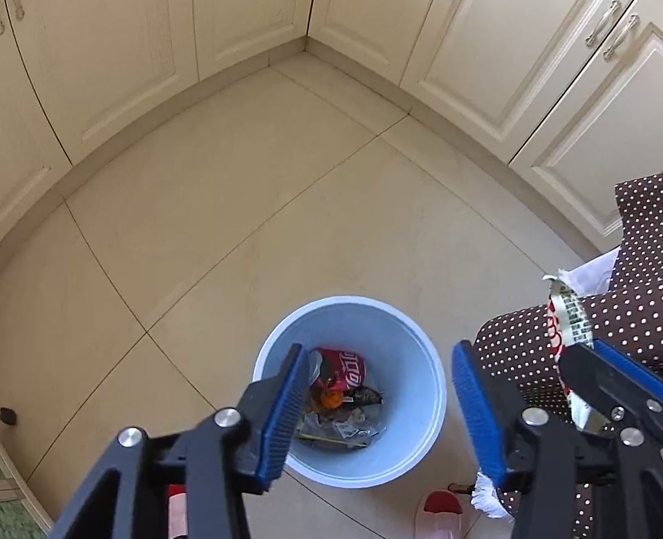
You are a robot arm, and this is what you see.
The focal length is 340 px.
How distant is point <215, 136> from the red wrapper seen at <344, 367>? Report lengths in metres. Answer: A string stretched from the red wrapper seen at <344, 367> to point <215, 136> would measure 0.685m.
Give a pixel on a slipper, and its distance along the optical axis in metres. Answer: <438, 527>, 0.492m
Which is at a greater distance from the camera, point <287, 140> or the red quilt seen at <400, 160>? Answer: I can't see the red quilt here.
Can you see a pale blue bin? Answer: Yes.
